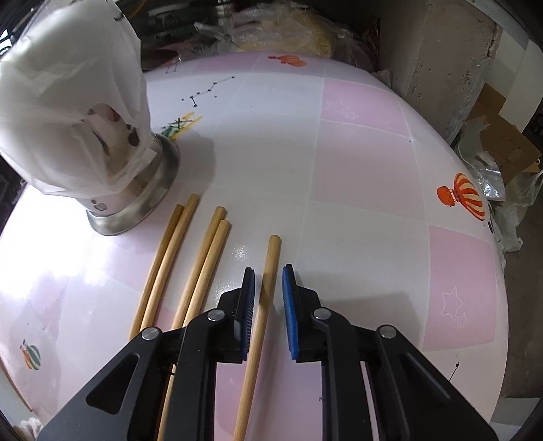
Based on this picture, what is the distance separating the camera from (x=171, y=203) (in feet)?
0.53

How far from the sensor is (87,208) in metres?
0.14

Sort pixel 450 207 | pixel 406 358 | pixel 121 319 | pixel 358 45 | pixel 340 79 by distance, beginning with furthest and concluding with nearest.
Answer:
pixel 358 45
pixel 340 79
pixel 450 207
pixel 121 319
pixel 406 358

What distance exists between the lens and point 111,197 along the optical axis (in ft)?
0.43

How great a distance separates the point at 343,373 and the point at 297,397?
0.08 m

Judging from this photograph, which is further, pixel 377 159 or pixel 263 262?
pixel 377 159

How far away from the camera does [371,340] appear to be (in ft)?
0.22

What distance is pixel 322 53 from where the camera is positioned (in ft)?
0.96

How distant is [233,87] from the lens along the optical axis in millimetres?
231

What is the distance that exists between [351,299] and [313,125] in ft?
0.51

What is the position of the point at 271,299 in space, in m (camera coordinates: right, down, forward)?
(0.000, 0.048, 0.126)

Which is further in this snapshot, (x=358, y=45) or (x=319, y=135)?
(x=358, y=45)

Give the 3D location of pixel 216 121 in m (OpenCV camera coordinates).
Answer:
(-0.057, -0.103, 0.203)

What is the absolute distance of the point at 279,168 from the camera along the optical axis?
169 millimetres

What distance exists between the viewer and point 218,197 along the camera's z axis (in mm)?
161

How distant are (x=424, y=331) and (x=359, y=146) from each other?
0.16 meters

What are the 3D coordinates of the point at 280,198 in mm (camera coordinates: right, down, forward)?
(6, -16, 157)

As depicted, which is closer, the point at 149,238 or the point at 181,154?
the point at 149,238

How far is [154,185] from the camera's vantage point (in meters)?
0.16

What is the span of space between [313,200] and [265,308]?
81mm

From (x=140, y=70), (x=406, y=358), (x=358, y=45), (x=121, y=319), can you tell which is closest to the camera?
(x=406, y=358)

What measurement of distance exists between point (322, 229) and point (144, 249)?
13.3 cm

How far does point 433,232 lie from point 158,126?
0.30 m
